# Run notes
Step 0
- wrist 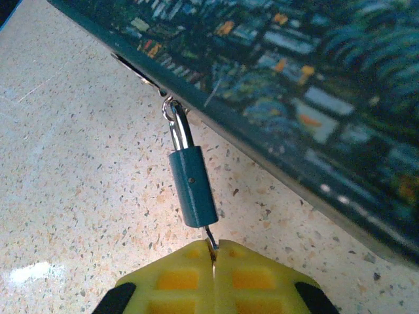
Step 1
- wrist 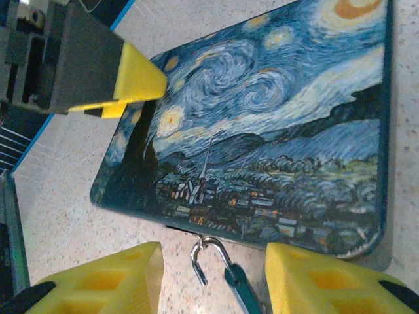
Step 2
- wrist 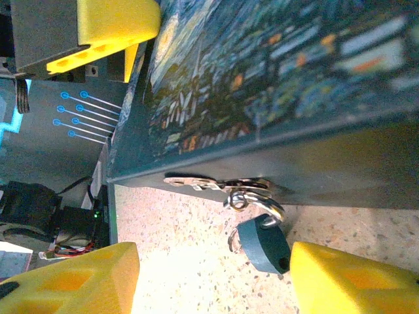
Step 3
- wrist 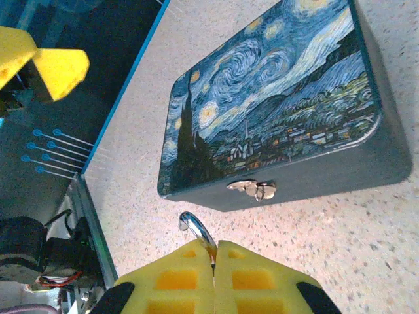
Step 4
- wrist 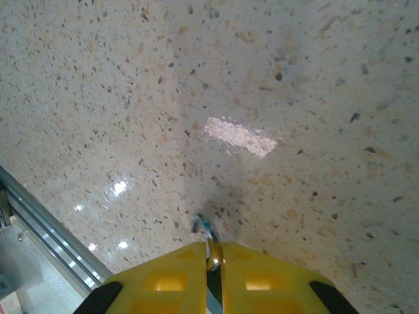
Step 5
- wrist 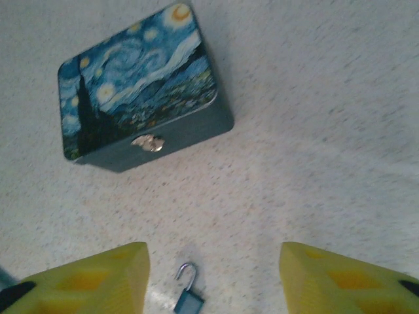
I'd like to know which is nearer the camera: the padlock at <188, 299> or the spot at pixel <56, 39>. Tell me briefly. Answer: The padlock at <188, 299> sits closer.
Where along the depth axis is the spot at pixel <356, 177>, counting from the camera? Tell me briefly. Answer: 9.4 in.
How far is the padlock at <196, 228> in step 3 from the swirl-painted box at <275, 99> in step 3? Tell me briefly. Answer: Looks like 4.1 in.
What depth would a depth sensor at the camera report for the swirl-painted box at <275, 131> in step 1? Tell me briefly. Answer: The swirl-painted box at <275, 131> in step 1 sits about 4.3 in away.
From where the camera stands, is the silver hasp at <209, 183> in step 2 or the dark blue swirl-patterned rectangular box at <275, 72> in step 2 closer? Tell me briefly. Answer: The dark blue swirl-patterned rectangular box is nearer the lens.
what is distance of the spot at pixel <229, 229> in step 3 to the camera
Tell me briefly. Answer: The depth is 9.7 in.
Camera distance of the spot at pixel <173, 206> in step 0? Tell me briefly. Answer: The spot at pixel <173, 206> in step 0 sits about 5.2 in away.
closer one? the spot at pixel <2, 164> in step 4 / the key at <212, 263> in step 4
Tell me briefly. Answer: The key at <212, 263> in step 4, I think.
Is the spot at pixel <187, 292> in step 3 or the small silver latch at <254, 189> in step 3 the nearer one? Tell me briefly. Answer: The spot at pixel <187, 292> in step 3, by the look of it.
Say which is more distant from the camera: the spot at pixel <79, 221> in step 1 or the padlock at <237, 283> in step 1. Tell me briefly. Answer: The spot at pixel <79, 221> in step 1 is further away.
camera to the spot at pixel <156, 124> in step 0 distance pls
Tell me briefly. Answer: I'd estimate 6.3 in.
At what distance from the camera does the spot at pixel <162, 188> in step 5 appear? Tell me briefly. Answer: I'd estimate 11.9 in.
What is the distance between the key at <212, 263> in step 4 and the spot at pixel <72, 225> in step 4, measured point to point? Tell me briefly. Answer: 6.3 in
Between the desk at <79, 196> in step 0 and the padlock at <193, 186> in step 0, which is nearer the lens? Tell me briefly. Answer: The padlock is closest.
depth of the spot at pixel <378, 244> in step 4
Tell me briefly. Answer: Maybe 2.7 in.
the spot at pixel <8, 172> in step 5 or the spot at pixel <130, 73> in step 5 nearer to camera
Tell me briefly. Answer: I'd say the spot at pixel <130, 73> in step 5.
